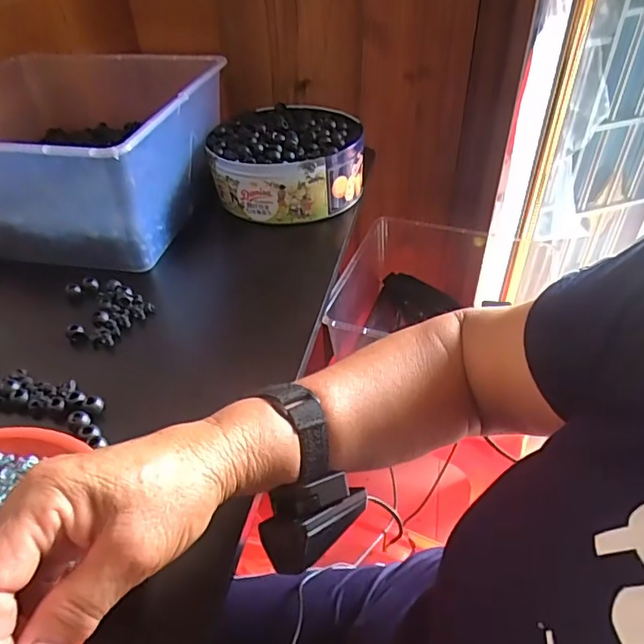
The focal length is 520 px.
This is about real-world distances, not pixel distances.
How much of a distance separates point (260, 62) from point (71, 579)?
2.389ft

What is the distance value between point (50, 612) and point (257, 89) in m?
0.75

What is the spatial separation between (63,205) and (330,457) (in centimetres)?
37.1

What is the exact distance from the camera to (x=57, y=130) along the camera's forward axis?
716 millimetres

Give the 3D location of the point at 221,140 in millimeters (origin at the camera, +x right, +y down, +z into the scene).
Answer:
(-120, -218, 621)

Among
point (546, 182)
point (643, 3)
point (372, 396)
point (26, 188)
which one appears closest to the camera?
point (372, 396)

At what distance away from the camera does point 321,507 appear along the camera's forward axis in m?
0.29

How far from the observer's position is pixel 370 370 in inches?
12.97

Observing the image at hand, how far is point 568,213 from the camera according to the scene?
91.0cm

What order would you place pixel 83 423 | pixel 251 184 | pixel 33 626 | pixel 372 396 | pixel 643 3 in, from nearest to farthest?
1. pixel 33 626
2. pixel 372 396
3. pixel 83 423
4. pixel 251 184
5. pixel 643 3

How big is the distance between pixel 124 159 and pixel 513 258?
638 mm

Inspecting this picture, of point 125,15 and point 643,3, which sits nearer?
point 643,3

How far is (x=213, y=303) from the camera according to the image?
65.2cm

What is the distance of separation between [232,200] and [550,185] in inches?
21.17

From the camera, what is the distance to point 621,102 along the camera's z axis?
2.562 feet

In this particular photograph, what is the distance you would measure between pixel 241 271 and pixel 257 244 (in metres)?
0.04

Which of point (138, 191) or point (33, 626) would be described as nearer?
point (33, 626)

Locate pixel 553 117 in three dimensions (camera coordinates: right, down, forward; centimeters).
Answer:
(33.3, -29.4, 74.4)

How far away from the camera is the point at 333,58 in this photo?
2.693 feet

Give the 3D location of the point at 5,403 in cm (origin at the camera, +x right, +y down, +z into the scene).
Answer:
(-25.1, 6.5, 41.1)

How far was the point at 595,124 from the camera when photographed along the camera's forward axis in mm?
786

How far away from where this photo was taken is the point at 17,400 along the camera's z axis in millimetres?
410

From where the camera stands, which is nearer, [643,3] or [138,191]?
[138,191]
